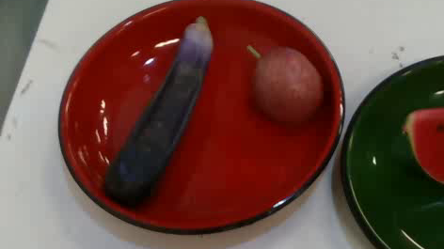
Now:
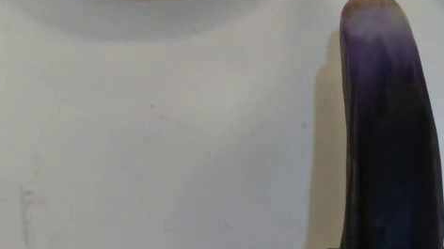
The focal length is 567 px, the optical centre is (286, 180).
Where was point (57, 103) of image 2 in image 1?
out of view
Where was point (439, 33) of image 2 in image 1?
out of view
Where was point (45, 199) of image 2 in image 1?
out of view
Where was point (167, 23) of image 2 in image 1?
out of view
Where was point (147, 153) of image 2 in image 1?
out of view
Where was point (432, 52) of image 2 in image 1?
out of view
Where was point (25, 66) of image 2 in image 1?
out of view
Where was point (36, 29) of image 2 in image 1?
out of view
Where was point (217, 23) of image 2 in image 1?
out of view
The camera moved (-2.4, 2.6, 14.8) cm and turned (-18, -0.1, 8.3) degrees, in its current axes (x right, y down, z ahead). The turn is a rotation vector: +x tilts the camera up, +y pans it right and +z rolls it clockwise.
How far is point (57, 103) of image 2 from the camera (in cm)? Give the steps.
Match in image 1: out of view, so can't triangulate
Depth by eye ≈ 30.6 cm
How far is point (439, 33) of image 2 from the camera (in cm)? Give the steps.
Match in image 1: out of view, so can't triangulate
Depth by eye ≈ 29.1 cm
